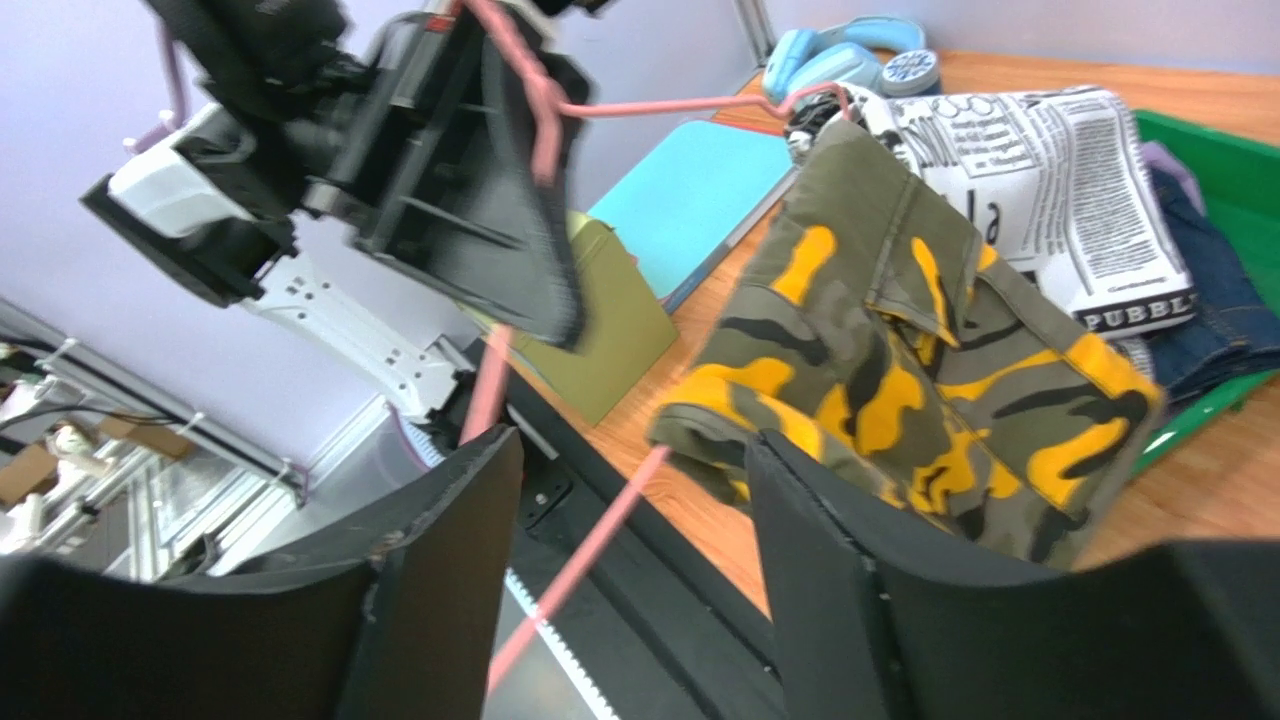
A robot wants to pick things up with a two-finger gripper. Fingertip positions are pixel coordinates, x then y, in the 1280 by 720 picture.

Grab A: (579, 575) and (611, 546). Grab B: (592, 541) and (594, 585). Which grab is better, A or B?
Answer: B

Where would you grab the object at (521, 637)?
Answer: [[569, 556], [605, 587]]

